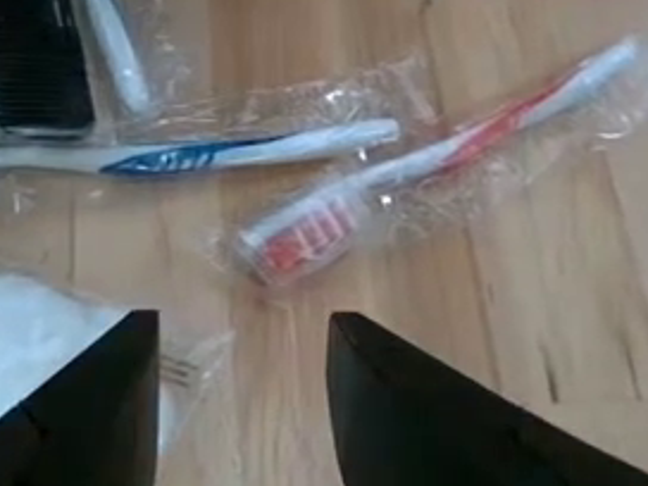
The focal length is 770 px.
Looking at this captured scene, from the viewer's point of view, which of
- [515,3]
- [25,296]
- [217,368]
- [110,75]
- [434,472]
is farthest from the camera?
[515,3]

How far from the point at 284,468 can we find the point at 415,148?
109 millimetres

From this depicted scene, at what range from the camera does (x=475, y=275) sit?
0.815 ft

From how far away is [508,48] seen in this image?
0.931 ft

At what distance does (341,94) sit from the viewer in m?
0.257

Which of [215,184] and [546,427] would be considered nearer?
[546,427]

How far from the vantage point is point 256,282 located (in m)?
0.226

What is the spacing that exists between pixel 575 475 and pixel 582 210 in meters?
0.211

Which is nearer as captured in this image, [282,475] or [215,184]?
[282,475]

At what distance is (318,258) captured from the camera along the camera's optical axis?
0.234m

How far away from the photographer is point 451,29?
0.280m

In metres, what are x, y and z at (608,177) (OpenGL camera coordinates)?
(0.091, 0.022, -0.276)

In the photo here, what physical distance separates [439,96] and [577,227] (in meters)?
0.060

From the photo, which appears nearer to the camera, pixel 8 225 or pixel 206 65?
pixel 8 225

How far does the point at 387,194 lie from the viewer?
0.248 meters

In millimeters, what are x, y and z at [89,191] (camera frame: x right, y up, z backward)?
(-69, 15, -220)

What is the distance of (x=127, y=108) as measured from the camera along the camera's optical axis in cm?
23.2

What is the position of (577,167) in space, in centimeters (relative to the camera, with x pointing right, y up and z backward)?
(8.1, 2.5, -27.4)

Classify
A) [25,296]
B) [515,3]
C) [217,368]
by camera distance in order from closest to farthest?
1. [25,296]
2. [217,368]
3. [515,3]

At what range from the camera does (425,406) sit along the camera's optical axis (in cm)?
8.0

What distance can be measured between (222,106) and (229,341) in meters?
0.075

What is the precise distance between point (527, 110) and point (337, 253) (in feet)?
0.290
